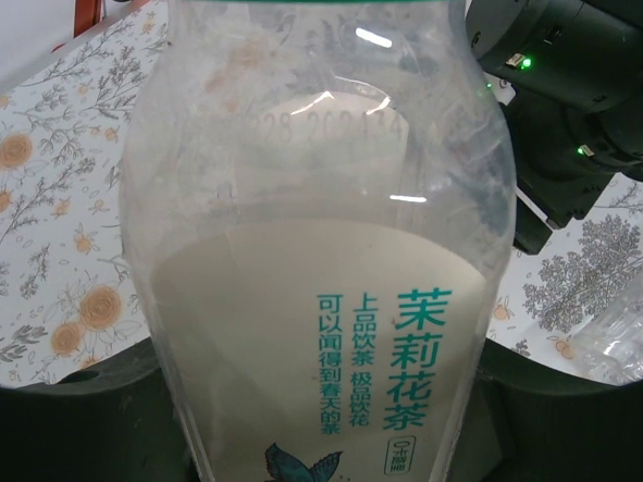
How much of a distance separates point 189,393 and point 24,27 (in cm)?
56.0

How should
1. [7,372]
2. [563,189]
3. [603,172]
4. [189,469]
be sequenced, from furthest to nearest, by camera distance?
[7,372] > [563,189] > [603,172] > [189,469]

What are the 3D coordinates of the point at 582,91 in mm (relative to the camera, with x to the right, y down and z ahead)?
(107, -61, 174)

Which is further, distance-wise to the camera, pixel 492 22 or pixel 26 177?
pixel 26 177

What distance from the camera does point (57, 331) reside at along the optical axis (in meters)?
0.389

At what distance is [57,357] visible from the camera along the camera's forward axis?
383 mm

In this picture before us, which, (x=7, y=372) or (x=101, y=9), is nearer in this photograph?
(x=7, y=372)

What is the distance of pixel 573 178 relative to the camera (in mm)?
253

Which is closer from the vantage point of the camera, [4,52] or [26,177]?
[26,177]

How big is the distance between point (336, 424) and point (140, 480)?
34 mm

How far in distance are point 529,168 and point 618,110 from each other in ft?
0.225

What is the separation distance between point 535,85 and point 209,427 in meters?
0.177

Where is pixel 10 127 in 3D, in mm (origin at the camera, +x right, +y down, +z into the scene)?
(-334, -121, 451)

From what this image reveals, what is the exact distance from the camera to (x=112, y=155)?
1.416 ft

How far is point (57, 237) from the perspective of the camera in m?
0.413

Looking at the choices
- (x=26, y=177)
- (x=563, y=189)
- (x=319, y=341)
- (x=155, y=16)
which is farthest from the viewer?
(x=155, y=16)

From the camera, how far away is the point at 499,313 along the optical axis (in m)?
0.355

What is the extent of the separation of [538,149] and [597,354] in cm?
19.8

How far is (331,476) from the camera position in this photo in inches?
3.03

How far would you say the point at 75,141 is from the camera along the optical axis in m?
0.439

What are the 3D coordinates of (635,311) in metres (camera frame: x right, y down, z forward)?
(0.257, 0.058, 0.346)

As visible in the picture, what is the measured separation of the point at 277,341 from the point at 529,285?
0.350m

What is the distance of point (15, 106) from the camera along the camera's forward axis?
18.02 inches
